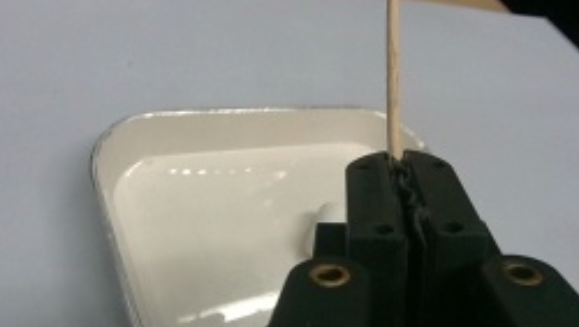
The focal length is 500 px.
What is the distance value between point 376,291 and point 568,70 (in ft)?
1.47

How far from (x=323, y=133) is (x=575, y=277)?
0.501ft

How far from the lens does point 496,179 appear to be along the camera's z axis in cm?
28.0

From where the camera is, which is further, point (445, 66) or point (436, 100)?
point (445, 66)

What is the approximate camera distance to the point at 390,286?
0.257ft

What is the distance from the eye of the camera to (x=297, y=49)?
296mm

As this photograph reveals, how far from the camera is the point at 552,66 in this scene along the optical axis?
43.3 centimetres

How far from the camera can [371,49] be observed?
328 millimetres

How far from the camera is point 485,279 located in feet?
0.23

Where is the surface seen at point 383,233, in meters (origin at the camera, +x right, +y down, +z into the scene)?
(0.016, 0.012, 0.083)

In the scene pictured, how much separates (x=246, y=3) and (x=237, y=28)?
0.03 meters

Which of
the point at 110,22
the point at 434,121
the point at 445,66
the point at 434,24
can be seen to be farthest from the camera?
the point at 434,24

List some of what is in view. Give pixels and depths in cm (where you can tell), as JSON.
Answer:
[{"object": "wooden stick", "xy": [390, 28]}, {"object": "tray", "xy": [119, 237], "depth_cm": 16.0}]

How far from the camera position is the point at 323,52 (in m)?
0.30

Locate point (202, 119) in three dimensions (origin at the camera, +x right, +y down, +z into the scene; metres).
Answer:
(-0.034, -0.017, 0.205)

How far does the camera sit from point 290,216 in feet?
0.68

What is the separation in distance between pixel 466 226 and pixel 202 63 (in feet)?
0.66
